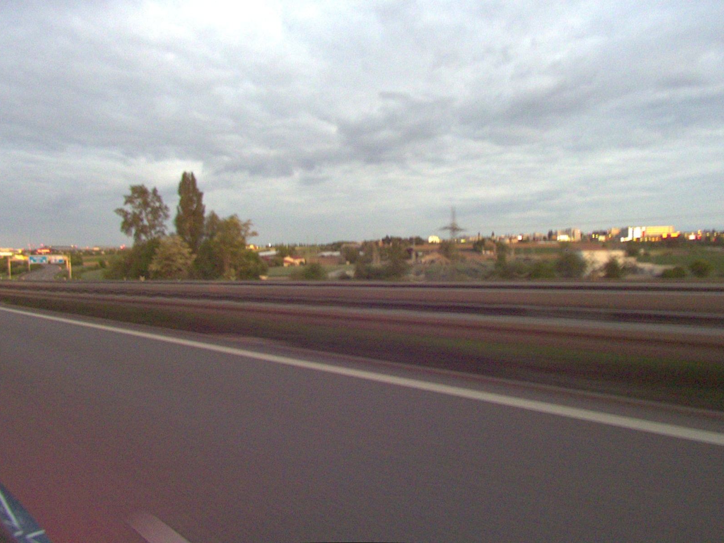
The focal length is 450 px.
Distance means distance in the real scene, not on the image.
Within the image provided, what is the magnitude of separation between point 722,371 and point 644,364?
83 centimetres

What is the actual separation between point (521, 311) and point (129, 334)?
972 centimetres

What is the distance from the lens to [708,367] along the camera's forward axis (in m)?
5.47

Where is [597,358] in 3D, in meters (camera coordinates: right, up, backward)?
(3.50, -1.25, -6.77)

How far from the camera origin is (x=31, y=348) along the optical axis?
9.85 m

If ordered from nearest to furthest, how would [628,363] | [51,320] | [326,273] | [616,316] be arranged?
[628,363] < [616,316] < [51,320] < [326,273]

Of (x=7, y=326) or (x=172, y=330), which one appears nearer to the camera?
(x=172, y=330)

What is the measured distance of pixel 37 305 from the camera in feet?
76.8

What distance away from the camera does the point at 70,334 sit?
1204 centimetres

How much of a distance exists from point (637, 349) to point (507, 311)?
4.22 metres

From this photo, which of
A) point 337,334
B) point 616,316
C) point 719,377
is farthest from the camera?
point 337,334

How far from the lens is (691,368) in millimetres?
5478

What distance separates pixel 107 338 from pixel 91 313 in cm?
776

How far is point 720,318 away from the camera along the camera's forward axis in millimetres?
7328

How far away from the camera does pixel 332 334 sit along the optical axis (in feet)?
32.6

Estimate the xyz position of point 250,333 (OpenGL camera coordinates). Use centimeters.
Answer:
(-272, -146, -1101)

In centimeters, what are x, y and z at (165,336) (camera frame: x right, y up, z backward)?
(-497, -160, -1136)

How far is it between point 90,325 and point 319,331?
30.3ft

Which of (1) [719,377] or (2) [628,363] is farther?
(2) [628,363]

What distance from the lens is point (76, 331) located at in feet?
41.7

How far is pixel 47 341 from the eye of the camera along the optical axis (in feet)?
35.0

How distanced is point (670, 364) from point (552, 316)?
107 inches

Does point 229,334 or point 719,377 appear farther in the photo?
point 229,334
